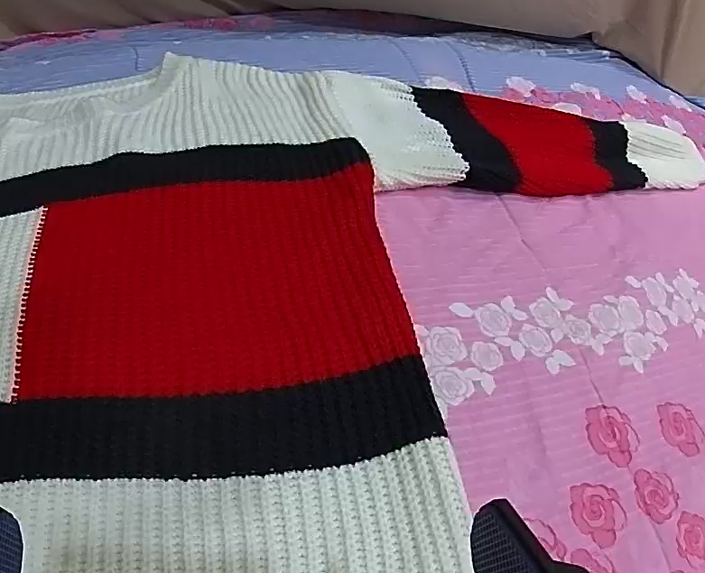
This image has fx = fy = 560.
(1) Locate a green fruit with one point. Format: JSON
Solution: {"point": null}
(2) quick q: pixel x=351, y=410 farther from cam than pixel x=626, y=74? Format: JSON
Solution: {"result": false}
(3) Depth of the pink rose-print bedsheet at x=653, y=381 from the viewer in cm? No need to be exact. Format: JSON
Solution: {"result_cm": 29}
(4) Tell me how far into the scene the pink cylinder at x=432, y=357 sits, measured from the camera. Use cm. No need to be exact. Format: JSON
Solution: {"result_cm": null}
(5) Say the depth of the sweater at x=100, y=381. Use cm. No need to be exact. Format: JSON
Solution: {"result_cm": 24}
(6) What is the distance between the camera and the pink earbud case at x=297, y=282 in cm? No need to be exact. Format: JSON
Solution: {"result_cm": null}
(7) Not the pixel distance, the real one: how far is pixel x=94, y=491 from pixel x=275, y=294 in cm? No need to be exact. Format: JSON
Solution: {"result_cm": 14}
